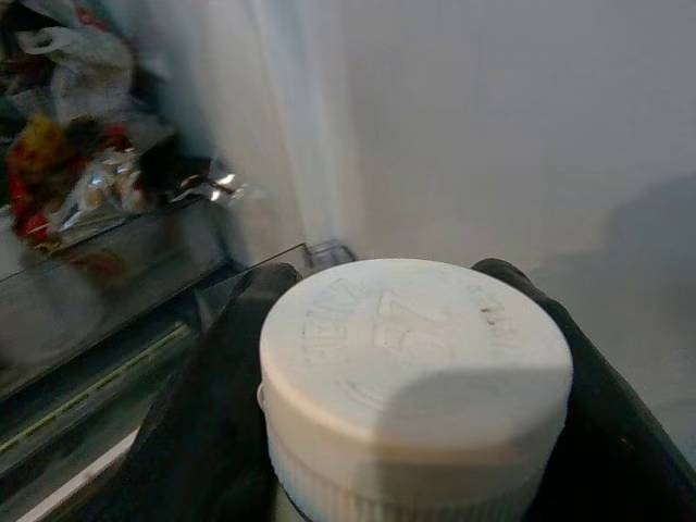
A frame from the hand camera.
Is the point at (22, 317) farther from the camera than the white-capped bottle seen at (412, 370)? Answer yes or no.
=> Yes
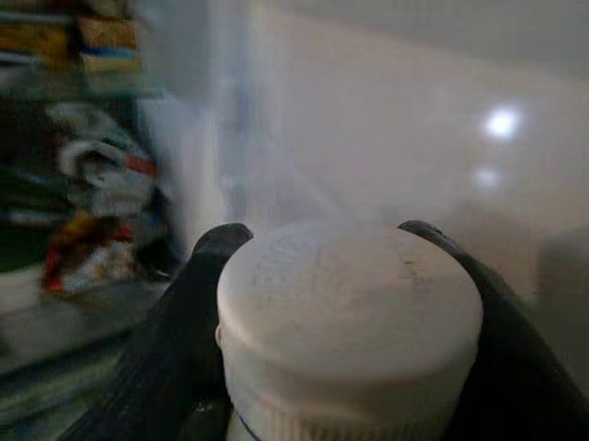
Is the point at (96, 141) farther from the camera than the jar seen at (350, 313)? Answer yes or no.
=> Yes
